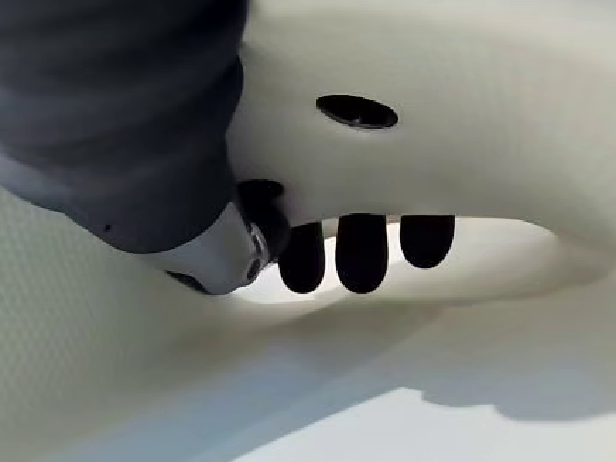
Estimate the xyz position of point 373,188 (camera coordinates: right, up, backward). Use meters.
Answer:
(0.016, 0.010, -0.108)

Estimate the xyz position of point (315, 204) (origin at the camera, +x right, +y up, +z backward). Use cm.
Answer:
(0.2, 0.7, -12.1)

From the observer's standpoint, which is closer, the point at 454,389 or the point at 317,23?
the point at 317,23

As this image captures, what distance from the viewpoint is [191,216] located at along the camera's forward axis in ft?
0.28

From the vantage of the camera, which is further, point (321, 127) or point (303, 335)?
point (303, 335)

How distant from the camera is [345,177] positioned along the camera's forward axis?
105 mm

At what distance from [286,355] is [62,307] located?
5.7 cm

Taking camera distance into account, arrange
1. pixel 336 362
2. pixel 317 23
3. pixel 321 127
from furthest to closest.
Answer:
pixel 336 362, pixel 321 127, pixel 317 23

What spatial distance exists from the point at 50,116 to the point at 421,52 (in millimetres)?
51

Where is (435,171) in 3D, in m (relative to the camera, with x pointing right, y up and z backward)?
(0.028, 0.013, -0.095)

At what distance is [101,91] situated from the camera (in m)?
0.06

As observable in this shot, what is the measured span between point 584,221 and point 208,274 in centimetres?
8.4

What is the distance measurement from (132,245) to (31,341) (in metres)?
0.04

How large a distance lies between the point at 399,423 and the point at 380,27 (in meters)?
0.09

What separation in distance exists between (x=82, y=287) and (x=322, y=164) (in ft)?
0.21

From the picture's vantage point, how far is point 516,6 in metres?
0.06

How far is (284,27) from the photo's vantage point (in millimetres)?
65

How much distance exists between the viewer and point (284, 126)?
0.293 ft

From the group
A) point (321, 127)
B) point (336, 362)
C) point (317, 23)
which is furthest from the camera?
point (336, 362)

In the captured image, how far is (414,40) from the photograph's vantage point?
62 mm

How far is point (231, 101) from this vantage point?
74 millimetres

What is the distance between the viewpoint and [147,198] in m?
0.08

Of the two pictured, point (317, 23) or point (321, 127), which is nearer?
point (317, 23)
